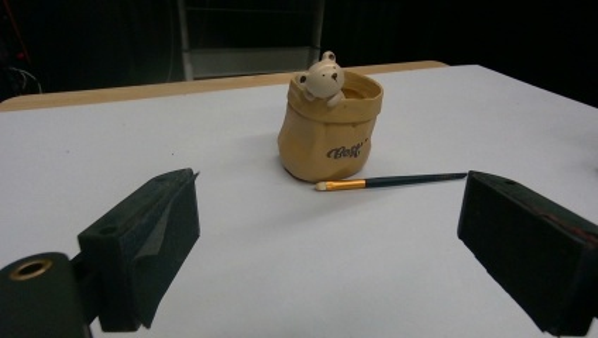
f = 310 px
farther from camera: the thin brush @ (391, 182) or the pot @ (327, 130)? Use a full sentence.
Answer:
In this photo, of the thin brush @ (391, 182) and the pot @ (327, 130), the more distant one is the thin brush.
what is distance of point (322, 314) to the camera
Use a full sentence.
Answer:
The camera is separated from point (322, 314) by 0.169 metres.
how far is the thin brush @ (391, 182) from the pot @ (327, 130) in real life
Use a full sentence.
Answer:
A straight line from the pot @ (327, 130) to the thin brush @ (391, 182) would be 0.082 metres long.
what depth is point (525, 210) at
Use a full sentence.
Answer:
Point (525, 210) has a depth from the camera of 0.071 metres.
